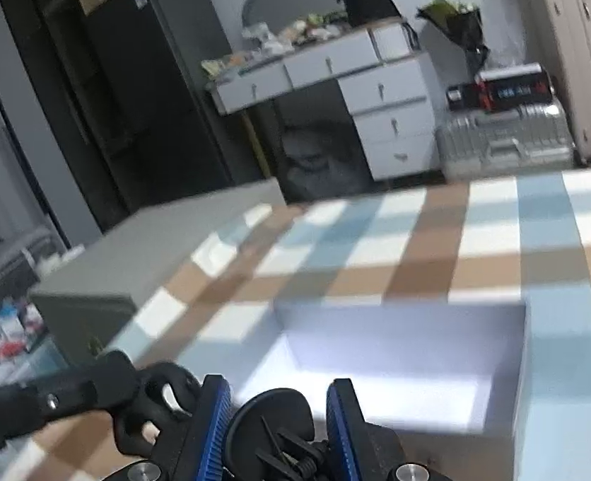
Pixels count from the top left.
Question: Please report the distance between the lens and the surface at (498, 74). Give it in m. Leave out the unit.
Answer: 1.247

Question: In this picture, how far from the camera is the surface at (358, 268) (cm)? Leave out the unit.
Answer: 46.4

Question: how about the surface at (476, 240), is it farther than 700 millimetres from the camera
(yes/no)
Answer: No.

